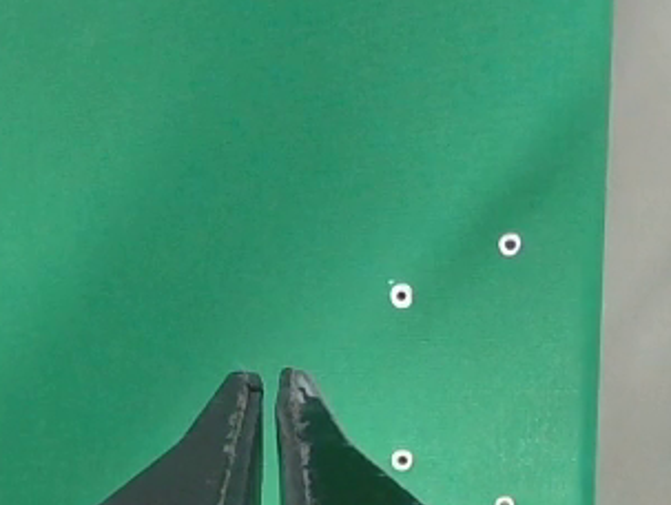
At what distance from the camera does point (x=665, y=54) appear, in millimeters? 332 mm
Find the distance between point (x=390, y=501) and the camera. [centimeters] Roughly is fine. 9 cm
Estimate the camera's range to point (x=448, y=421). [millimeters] 268 mm
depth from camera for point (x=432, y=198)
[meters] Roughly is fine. 0.26 m
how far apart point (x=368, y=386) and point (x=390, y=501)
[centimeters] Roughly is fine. 18 cm
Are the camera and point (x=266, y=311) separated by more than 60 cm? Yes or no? no
